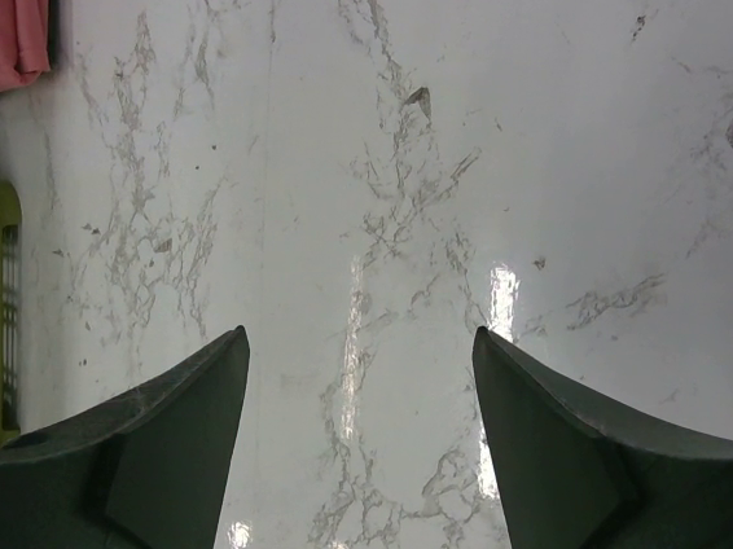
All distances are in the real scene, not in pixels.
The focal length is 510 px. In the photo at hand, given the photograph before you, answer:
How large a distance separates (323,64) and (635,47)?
0.161m

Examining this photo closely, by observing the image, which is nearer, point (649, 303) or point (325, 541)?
point (649, 303)

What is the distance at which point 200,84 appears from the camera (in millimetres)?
353

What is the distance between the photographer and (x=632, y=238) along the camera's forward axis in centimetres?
19.3

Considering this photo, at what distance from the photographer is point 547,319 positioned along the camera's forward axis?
21.3 centimetres

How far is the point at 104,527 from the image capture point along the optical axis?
6.9 cm

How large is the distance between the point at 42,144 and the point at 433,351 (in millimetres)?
487

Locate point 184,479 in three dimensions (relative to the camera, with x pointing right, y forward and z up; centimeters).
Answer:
(-3.5, 9.8, -4.0)

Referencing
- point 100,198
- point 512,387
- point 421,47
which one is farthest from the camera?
point 100,198

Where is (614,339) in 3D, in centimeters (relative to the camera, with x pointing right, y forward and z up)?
(9.7, 19.8, -2.6)

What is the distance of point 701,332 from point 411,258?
0.411 feet

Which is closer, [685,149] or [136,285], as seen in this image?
[685,149]

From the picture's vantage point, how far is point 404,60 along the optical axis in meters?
0.252

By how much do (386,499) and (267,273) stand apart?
0.486 feet

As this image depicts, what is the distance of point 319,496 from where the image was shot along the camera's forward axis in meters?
0.296

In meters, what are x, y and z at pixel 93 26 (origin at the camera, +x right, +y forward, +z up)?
(-0.242, 0.443, 0.220)

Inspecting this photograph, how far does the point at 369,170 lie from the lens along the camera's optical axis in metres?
0.267

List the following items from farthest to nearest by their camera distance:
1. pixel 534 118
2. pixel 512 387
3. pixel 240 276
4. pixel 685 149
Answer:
pixel 240 276 → pixel 534 118 → pixel 685 149 → pixel 512 387

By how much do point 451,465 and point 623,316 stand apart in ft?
0.350

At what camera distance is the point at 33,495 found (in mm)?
54

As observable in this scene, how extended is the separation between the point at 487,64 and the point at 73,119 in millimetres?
416

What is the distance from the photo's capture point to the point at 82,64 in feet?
1.504

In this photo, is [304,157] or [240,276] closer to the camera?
[304,157]
